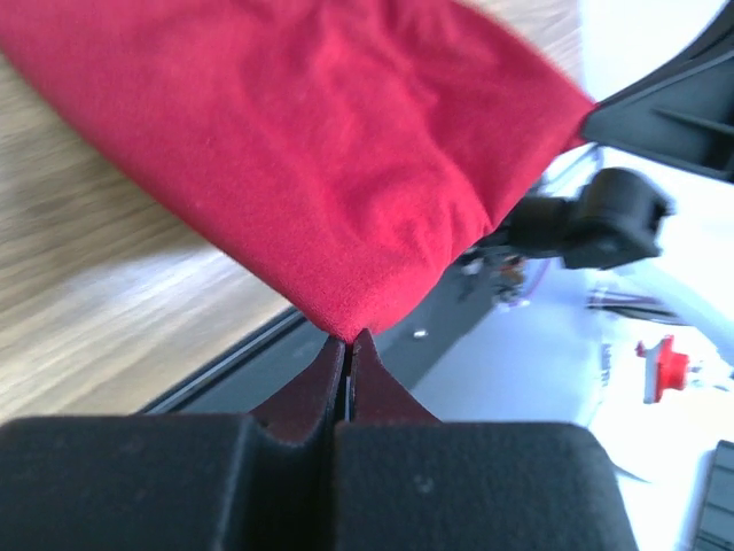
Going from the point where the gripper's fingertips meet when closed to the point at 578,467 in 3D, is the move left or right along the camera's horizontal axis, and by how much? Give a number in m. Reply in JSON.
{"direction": "right", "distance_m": 0.021}

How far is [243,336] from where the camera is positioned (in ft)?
0.90

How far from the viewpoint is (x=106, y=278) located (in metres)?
0.21

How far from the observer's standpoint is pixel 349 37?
0.25 meters

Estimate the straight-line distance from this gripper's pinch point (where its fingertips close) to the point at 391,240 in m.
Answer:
0.05

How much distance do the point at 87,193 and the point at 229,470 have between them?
0.689ft

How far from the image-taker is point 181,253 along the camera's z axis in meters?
0.24

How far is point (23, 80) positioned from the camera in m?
0.18

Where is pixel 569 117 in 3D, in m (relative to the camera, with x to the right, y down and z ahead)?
(0.101, -0.083, 0.226)

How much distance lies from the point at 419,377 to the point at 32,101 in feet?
1.11

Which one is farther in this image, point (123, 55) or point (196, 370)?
point (196, 370)

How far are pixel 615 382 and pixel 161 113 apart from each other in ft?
3.62

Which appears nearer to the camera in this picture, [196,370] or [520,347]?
[196,370]

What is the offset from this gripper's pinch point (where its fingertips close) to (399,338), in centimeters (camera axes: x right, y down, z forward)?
(3.2, 3.0, 23.6)

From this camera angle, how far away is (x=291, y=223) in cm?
16.9

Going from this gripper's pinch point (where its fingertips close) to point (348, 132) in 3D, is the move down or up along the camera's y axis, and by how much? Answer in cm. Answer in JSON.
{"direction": "up", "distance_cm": 9.1}

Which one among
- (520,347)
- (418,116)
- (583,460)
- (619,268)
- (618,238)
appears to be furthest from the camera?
(520,347)

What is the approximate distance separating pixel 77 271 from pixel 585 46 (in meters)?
0.67

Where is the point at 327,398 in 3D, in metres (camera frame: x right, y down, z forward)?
(-0.008, 0.023, 0.087)

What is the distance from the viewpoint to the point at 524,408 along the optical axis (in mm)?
625

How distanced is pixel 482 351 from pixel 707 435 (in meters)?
2.51

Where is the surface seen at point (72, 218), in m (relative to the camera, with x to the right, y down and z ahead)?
(-0.132, -0.028, 0.197)

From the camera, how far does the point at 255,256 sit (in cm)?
16.0

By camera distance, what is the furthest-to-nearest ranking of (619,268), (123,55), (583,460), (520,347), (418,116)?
(520,347)
(619,268)
(418,116)
(123,55)
(583,460)

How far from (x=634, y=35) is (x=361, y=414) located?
69.4 centimetres

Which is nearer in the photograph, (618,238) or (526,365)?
(618,238)

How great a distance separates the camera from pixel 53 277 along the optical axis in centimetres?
19.5
